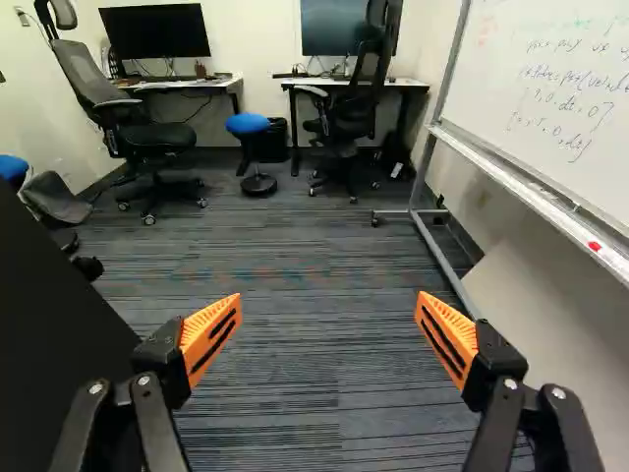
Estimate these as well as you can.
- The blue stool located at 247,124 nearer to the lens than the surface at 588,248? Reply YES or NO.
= NO
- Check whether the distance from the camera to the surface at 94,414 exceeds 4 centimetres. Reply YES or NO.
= YES
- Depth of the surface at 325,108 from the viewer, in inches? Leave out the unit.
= 61.5
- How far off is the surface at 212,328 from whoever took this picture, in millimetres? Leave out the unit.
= 148
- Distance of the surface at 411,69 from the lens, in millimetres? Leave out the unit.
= 2252
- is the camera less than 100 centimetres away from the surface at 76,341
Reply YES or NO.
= YES
